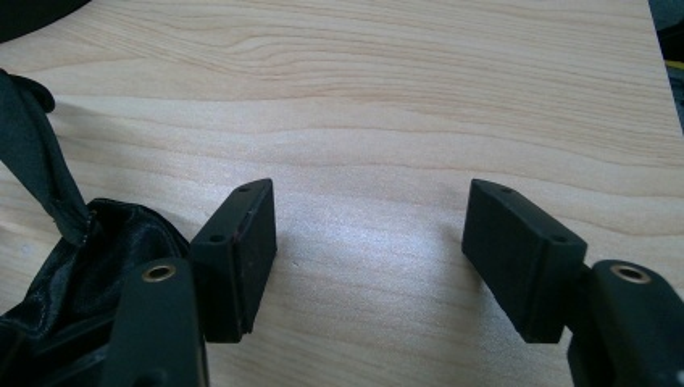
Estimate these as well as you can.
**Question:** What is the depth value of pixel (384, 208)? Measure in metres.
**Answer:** approximately 0.115 m

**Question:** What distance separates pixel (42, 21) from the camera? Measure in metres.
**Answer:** approximately 0.157 m

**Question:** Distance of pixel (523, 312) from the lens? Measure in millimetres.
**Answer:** approximately 71 mm

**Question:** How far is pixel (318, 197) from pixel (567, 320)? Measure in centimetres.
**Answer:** approximately 7.5 cm

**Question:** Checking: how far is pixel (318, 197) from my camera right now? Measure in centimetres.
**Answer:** approximately 11.7 cm

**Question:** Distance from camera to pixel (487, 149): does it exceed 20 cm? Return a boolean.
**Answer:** false

